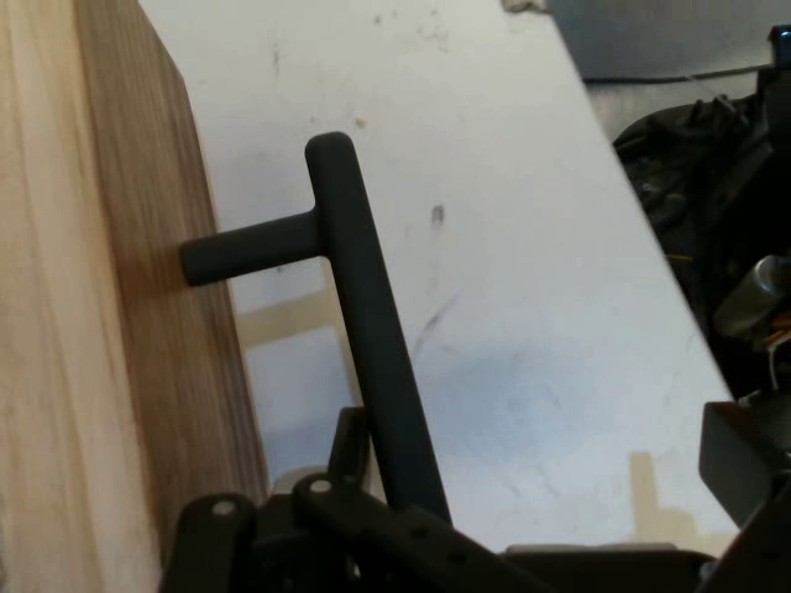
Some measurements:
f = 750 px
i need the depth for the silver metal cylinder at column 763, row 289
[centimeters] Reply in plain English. It's about 61.0 centimetres away.
